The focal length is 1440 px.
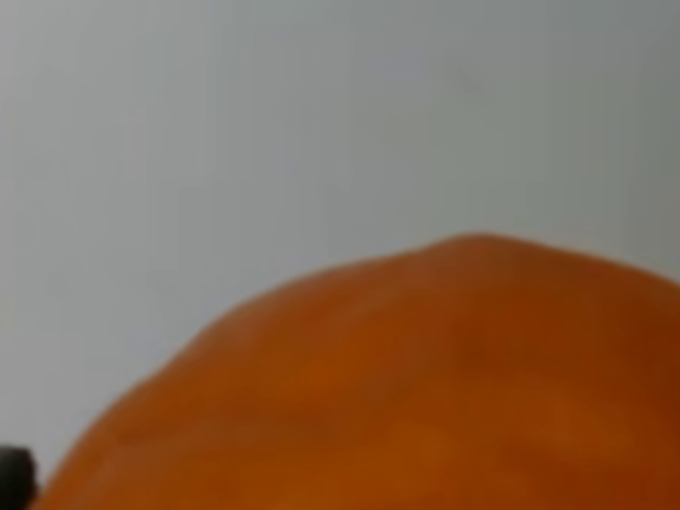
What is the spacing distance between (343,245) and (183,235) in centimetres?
3.0

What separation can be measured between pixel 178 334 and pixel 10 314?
0.030 meters

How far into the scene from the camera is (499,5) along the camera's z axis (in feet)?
0.859

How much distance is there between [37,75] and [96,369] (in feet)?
0.179

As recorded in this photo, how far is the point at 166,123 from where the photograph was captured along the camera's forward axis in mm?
258

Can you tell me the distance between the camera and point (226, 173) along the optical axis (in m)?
0.262

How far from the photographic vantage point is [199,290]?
0.876ft

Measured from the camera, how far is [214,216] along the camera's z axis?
0.264m

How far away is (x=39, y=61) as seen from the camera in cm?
25.2

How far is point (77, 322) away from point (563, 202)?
0.093 metres

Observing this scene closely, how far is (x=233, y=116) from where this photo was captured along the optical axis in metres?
0.259

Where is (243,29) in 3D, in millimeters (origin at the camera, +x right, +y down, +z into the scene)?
(-17, -40, 256)

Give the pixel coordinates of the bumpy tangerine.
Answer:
(477, 501)

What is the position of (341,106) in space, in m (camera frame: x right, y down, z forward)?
(0.000, -0.027, 0.262)

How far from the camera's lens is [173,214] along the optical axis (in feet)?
0.861
